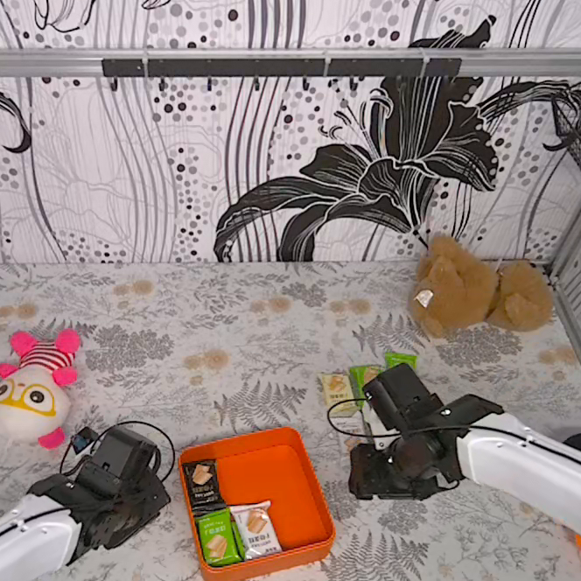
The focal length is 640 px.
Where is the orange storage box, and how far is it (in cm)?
(261, 504), 90.3 cm
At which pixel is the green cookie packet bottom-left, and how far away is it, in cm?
(222, 543), 86.1 cm
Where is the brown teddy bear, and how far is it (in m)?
(454, 290), 1.070 m
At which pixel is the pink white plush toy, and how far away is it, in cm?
(29, 399), 96.0 cm
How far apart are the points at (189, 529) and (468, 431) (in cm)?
42.5
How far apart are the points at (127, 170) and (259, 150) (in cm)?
23.0
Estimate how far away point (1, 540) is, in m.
0.54
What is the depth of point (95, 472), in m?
0.69
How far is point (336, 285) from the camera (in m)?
1.21
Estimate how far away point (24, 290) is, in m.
1.21
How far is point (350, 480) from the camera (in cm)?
88.0
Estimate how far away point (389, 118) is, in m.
1.04
